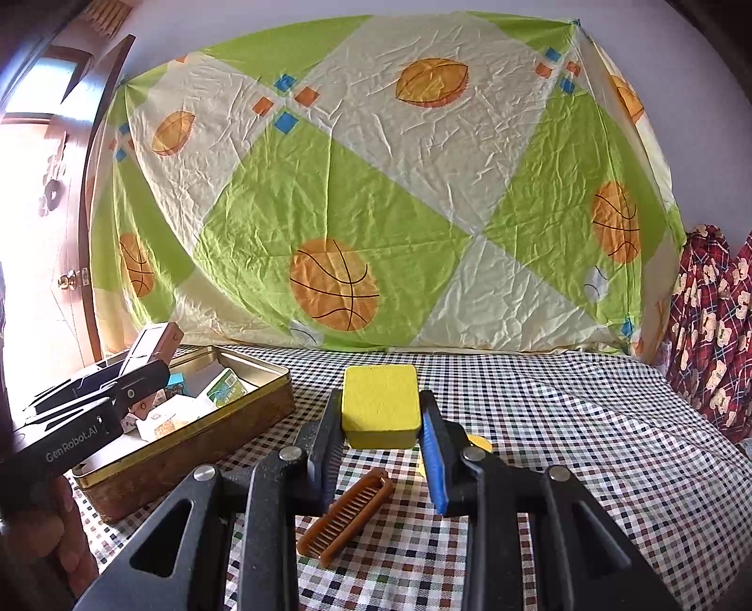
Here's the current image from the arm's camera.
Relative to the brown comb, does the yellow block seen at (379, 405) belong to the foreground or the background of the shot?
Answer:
the foreground
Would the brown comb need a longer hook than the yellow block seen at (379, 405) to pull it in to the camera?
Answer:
yes
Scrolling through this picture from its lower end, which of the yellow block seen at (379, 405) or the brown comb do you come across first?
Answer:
the brown comb
